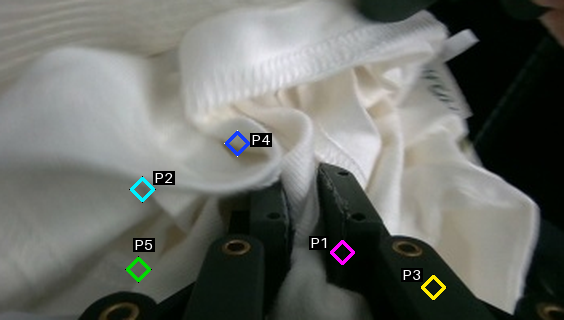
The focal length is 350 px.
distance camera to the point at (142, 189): 3.5 inches
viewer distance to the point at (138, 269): 3.7 inches
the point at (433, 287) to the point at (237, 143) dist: 2.2 inches
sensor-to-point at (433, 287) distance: 2.4 inches
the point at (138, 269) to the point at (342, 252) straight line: 2.2 inches
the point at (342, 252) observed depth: 3.0 inches
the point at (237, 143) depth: 3.7 inches
